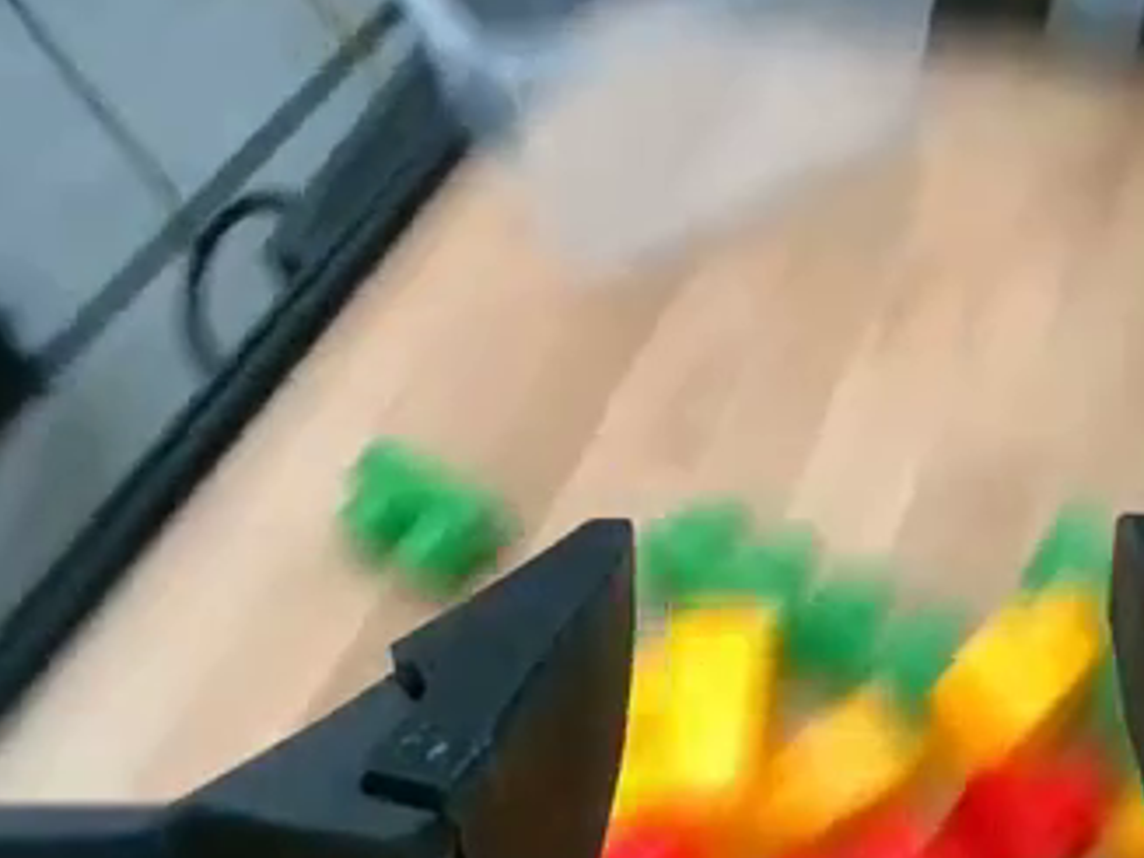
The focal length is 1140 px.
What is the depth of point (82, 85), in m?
2.216
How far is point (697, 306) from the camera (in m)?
0.540
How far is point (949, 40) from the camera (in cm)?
64.7
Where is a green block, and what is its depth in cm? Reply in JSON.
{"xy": [1075, 548], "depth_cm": 42.1}
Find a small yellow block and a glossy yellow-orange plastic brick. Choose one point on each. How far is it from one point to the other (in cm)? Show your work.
Small yellow block: at (848, 758), depth ~ 36.7 cm
Glossy yellow-orange plastic brick: at (1012, 688), depth ~ 34.6 cm
Difference across the image ~ 5.6 cm
Depth difference = 36.7 - 34.6 = 2.1 cm
Total distance = sqrt(difference across the image**2 + depth difference**2) = sqrt(5.6**2 + 2.1**2) = 6.0 cm
